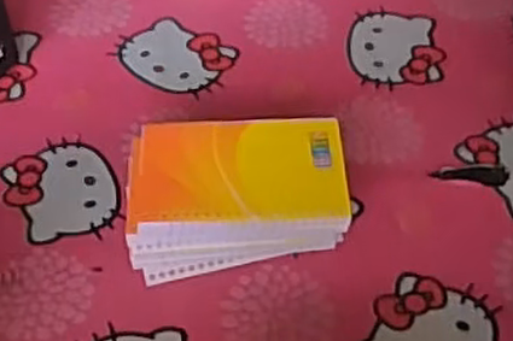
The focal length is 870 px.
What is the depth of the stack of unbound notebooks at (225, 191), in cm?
56.1
